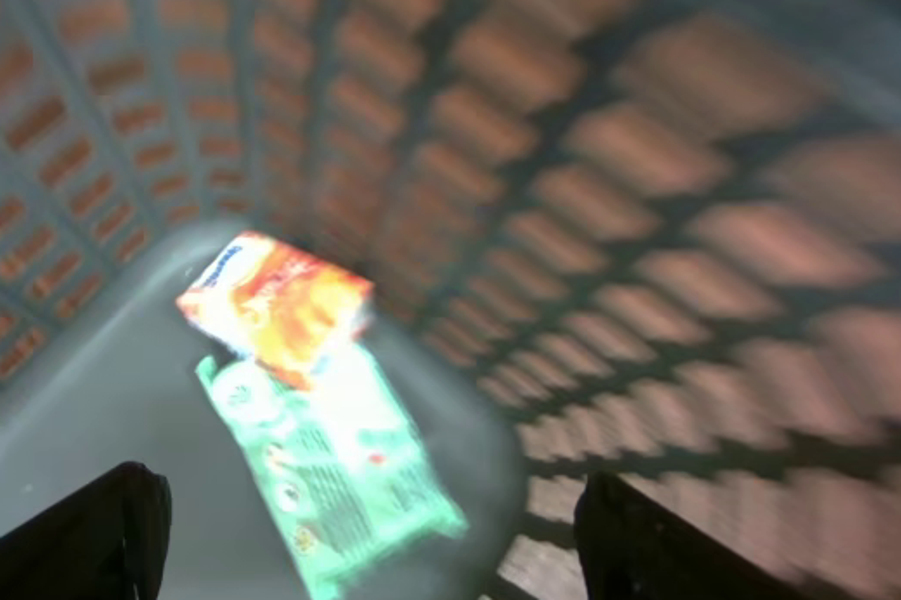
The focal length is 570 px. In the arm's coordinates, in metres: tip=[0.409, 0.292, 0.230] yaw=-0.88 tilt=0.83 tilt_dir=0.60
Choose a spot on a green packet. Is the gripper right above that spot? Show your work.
Green packet: at (356, 498)
Spot straight below the gripper: (325, 507)
Error right in the picture ≈ 0.014 m
Error up in the picture ≈ 0.004 m
Picture right, in the arm's axes = (cos(yaw), sin(yaw)) = (cos(-0.88), sin(-0.88)) = (0.637, -0.771)
Picture up, in the arm's axes = (-sin(yaw), cos(yaw)) = (0.771, 0.637)
Move = error right * picture right + error up * picture up = 0.014 * (0.637, -0.771) + 0.004 * (0.771, 0.637) = (0.012, -0.008) m
Target = tip + move = (0.409, 0.292) + (0.012, -0.008) = (0.421, 0.284) m
Distance to move = sqrt(0.012^2 + (-0.008)^2) = 0.014 m
Lined up (within 0.02 m)? 0.014 < 0.02, so yes
